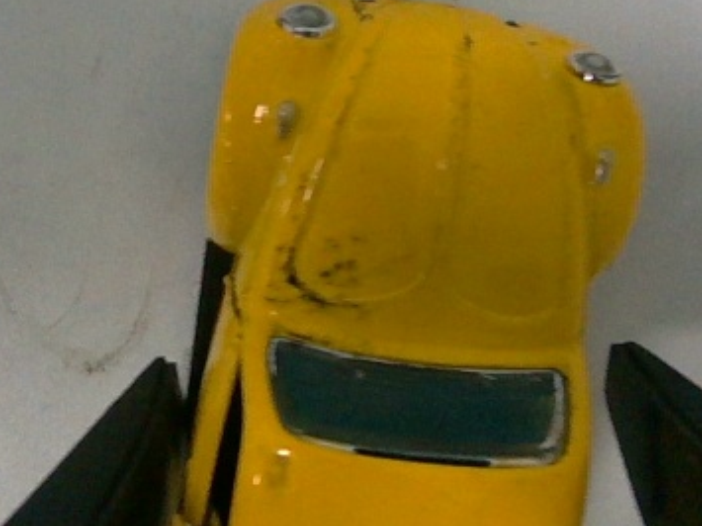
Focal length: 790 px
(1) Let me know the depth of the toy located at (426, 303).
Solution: 0.08 m
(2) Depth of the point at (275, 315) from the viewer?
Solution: 0.08 m
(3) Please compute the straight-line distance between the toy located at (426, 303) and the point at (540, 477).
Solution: 0.02 m
